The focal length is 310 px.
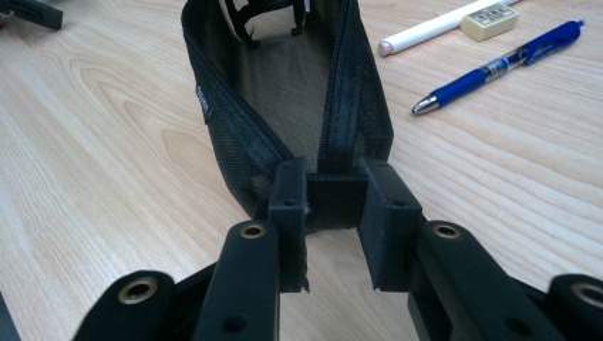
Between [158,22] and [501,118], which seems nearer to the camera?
[501,118]

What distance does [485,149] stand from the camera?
17.6cm

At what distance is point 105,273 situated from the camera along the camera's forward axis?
16.6 cm

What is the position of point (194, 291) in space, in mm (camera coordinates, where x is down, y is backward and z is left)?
(26, -65, 23)

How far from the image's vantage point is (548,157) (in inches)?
6.62

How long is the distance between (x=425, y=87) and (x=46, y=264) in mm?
259

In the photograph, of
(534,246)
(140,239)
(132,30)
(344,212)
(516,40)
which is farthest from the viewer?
(132,30)

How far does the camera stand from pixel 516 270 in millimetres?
138

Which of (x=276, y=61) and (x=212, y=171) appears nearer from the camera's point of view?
(x=212, y=171)

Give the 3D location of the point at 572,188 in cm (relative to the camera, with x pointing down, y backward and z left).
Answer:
(0.9, -15.6, -13.8)

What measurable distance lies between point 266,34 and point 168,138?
0.400ft

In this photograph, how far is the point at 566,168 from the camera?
163mm

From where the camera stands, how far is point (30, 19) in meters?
0.336

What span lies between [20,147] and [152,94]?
4.24 inches

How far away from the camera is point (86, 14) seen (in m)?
0.372

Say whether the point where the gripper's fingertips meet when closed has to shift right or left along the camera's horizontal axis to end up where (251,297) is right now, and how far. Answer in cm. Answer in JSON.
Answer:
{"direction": "left", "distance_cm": 1.8}

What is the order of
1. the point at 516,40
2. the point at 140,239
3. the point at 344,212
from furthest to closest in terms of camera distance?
1. the point at 516,40
2. the point at 140,239
3. the point at 344,212

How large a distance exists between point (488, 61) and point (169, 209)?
238 mm

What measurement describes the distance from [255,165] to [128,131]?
16.0cm

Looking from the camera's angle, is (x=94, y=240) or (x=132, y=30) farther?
(x=132, y=30)

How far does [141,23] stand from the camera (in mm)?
335

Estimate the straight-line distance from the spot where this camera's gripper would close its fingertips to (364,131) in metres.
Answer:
0.031

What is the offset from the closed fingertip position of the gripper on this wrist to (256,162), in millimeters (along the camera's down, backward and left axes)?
(-9, -6, 26)

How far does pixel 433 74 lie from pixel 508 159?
0.269 ft

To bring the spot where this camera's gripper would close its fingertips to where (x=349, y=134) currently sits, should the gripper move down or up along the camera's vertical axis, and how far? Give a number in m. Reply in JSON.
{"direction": "up", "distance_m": 0.020}

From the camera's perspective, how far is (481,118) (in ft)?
0.623

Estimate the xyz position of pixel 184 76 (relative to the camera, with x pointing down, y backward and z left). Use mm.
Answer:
(-81, -263, 100)
